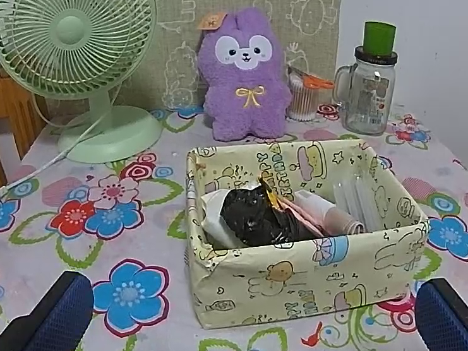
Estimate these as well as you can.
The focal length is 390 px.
From the camera's view, a person staring at the purple plush toy hears 'look at the green fan'. Which way do they turn, right or left?
left
To shift a digital zoom from framing the green fan to framing the purple plush toy, which horizontal direction must the view pan in the image, left or right?
right
If a background remover erased everything farther away than the nearer of the green fan and the purple plush toy, would the green fan be erased?
no
